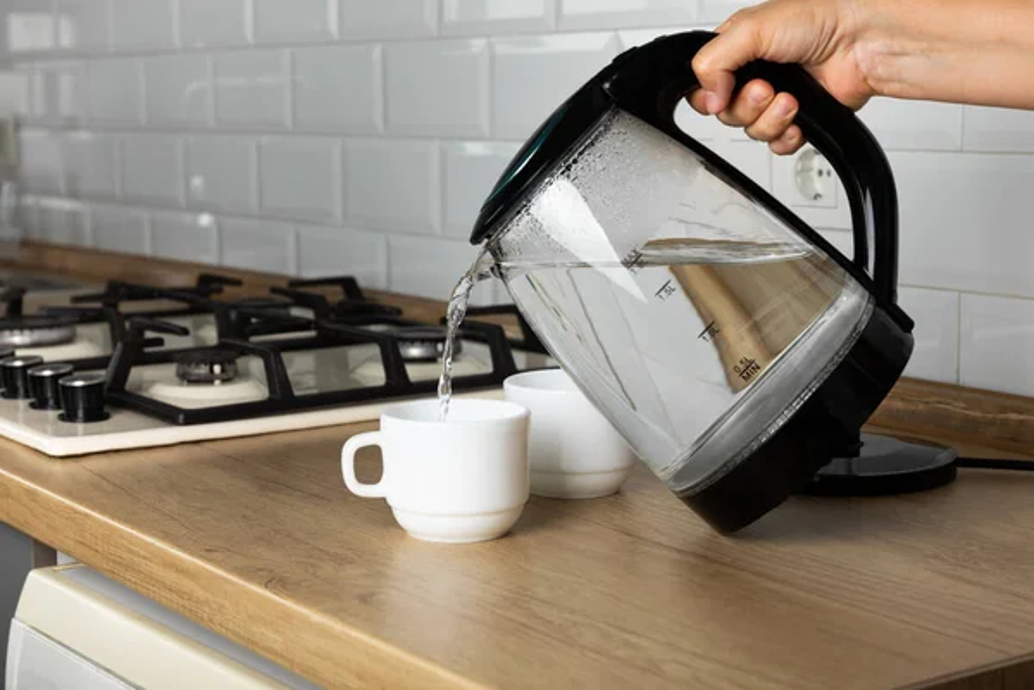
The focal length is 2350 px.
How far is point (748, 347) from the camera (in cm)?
122.9
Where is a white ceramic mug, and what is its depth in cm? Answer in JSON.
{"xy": [448, 468], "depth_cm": 124.8}
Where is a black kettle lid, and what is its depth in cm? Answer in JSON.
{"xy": [547, 149], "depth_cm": 120.2}
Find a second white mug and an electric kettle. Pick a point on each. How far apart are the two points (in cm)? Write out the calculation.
Second white mug: at (569, 439), depth ≈ 134.7 cm
Electric kettle: at (702, 283), depth ≈ 123.0 cm
Gap in the image plane ≈ 10.9 cm
Depth gap = 134.7 - 123.0 = 11.7 cm
Straight-line distance = sqrt(gap in the image plane^2 + depth gap^2) = sqrt(10.9^2 + 11.7^2) = 16.0 cm
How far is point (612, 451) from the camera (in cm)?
135.4
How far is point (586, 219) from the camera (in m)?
1.224
